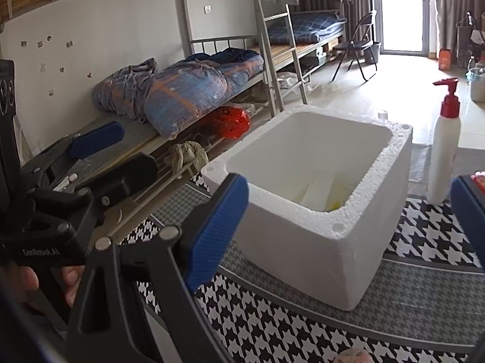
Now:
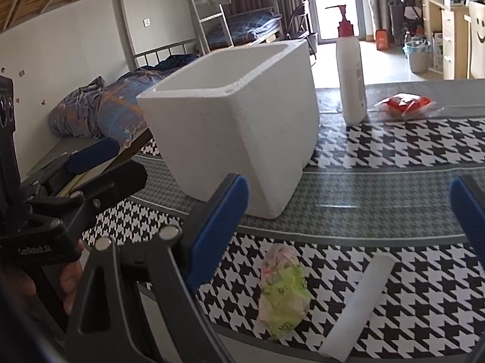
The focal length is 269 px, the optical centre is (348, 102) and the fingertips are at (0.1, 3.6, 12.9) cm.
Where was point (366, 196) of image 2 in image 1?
[442, 298]
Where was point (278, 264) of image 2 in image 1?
out of view
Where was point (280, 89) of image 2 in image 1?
[383, 200]
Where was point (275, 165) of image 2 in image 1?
[362, 268]
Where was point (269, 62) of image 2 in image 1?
[377, 170]
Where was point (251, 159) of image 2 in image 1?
[346, 279]
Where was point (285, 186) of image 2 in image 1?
[365, 281]
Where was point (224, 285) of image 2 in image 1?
out of view
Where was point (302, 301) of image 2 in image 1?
out of view
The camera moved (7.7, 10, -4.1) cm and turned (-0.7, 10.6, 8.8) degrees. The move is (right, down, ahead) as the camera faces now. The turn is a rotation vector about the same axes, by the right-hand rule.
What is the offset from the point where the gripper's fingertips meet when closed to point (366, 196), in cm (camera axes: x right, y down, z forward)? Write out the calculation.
In image 1: (442, 298)
Lens distortion: too large to triangulate
Estimated depth ≈ 30.2 cm
Right of the camera ≈ 2.1 cm
Down from the camera ≈ 11.1 cm
From the fingertips = (right, down, depth) - fingertips = (2.1, 11.1, 30.2) - (0.1, 3.6, 12.9) = (2.0, 7.5, 17.3) cm
If I closed now, would that point be between the fingertips? no
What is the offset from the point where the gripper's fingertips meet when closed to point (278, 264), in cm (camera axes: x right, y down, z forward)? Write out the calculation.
In image 1: out of view, so can't triangulate
Estimated depth ≈ 19.6 cm
Right of the camera ≈ -6.1 cm
Down from the camera ≈ 14.1 cm
From the fingertips = (right, down, depth) - fingertips = (-6.1, 14.1, 19.6) - (0.1, 3.6, 12.9) = (-6.2, 10.5, 6.7) cm
If I closed now, would that point be between the fingertips? no
